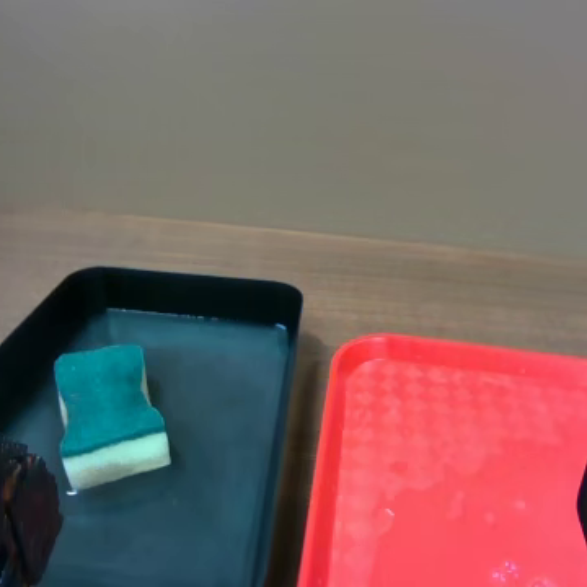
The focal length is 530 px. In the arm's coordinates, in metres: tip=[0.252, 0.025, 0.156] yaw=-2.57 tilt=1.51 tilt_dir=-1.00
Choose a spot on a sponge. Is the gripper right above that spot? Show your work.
Sponge: at (114, 439)
Spot straight below the gripper: below the image
Gap right in the image ≈ -0.097 m
Gap up in the image ≈ 0.138 m
Image right, in the arm's axes = (cos(yaw), sin(yaw)) = (cos(-2.57), sin(-2.57)) = (-0.841, -0.541)
Image up, in the arm's axes = (-sin(yaw), cos(yaw)) = (0.541, -0.841)
Move = gap right × image right + gap up × image up = -0.097 × (-0.841, -0.541) + 0.138 × (0.541, -0.841) = (0.156, -0.064) m
Target = tip + move = (0.252, 0.025) + (0.156, -0.064) = (0.408, -0.039) m
Length of the move = √(0.156² + (-0.064)²) = 0.169 m
Lined up (within 0.02 m)? 0.169 ≥ 0.02, so no
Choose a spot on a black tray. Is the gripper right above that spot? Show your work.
Black tray: at (170, 527)
Spot straight below the gripper: below the image
Gap right in the image ≈ -0.063 m
Gap up in the image ≈ 0.109 m
Image right, in the arm's axes = (cos(yaw), sin(yaw)) = (cos(-2.57), sin(-2.57)) = (-0.841, -0.541)
Image up, in the arm's axes = (-sin(yaw), cos(yaw)) = (0.541, -0.841)
Move = gap right × image right + gap up × image up = -0.063 × (-0.841, -0.541) + 0.109 × (0.541, -0.841) = (0.112, -0.058) m
Target = tip + move = (0.252, 0.025) + (0.112, -0.058) = (0.364, -0.033) m
Length of the move = √(0.112² + (-0.058)²) = 0.126 m
Lined up (within 0.02 m)? 0.126 ≥ 0.02, so no
